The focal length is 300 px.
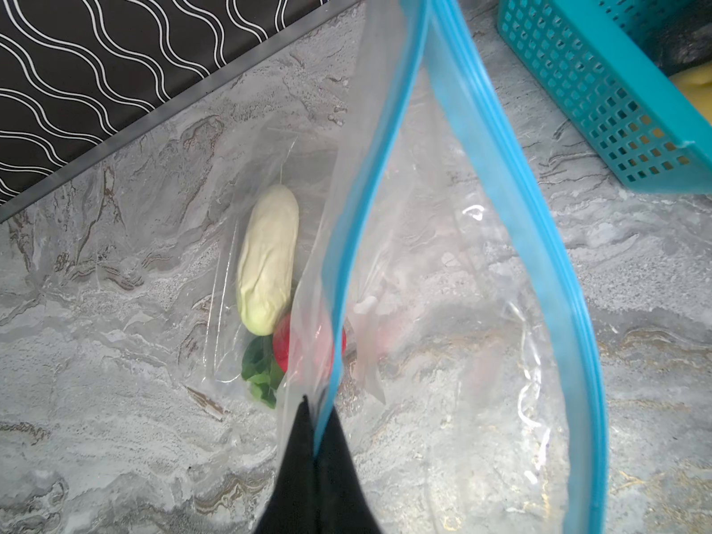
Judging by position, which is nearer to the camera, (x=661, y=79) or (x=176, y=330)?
(x=661, y=79)

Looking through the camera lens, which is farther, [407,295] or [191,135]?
[191,135]

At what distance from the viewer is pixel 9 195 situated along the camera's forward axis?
0.34m

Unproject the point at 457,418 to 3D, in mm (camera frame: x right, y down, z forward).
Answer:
(85, 122, 279)

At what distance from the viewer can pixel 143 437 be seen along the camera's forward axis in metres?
0.29

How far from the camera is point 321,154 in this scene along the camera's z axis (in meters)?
0.30

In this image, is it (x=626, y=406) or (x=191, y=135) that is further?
(x=191, y=135)

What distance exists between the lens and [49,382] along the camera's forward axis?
0.30 metres

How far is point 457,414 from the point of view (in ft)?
0.92

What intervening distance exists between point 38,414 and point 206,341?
8.64 inches

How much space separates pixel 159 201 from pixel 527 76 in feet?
1.29

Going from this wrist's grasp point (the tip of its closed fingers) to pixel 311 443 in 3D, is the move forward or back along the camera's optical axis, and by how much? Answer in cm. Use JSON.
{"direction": "back", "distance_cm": 1.9}

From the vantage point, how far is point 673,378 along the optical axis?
271 millimetres

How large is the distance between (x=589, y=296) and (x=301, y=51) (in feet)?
1.15

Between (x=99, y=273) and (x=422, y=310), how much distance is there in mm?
354

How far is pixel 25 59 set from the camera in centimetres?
23.3

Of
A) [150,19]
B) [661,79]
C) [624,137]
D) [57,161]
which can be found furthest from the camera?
[57,161]

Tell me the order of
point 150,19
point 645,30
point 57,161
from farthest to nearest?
1. point 57,161
2. point 645,30
3. point 150,19

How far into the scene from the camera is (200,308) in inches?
11.78

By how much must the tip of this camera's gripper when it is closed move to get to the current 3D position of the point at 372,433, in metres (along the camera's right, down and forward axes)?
(0.025, 0.094, 0.186)

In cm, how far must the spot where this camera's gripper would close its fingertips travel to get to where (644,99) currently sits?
23.4

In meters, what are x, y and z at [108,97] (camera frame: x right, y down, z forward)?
(-0.285, -0.183, 0.302)

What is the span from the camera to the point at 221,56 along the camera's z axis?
32.8 cm

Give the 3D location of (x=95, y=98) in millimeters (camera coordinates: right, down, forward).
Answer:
(-295, -178, 295)

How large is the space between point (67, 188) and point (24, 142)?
6.2cm

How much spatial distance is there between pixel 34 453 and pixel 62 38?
40.7 cm

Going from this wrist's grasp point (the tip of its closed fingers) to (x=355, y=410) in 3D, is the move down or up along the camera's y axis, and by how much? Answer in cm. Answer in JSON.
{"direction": "down", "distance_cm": 7.7}
